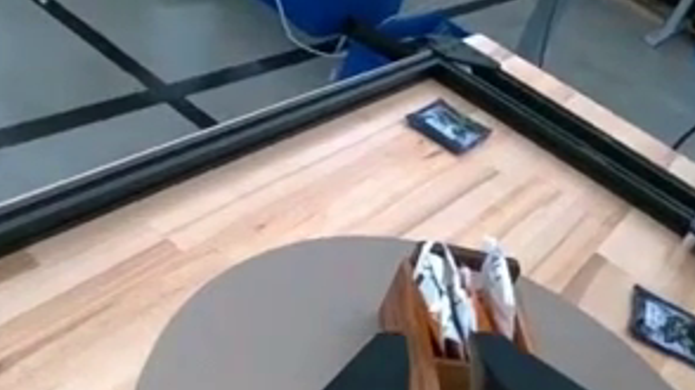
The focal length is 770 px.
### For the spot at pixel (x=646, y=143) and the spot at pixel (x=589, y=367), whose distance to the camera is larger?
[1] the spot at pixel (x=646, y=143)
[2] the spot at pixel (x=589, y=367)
1

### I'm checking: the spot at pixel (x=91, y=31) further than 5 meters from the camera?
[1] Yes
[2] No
2

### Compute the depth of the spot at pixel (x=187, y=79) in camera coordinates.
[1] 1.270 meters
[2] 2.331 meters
2

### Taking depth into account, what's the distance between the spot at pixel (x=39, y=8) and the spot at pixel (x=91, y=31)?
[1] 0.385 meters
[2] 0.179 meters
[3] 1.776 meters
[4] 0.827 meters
2

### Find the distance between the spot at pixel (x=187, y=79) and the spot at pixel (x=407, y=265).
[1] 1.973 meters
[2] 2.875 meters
1

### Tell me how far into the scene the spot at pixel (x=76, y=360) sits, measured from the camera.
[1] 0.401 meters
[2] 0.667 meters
1

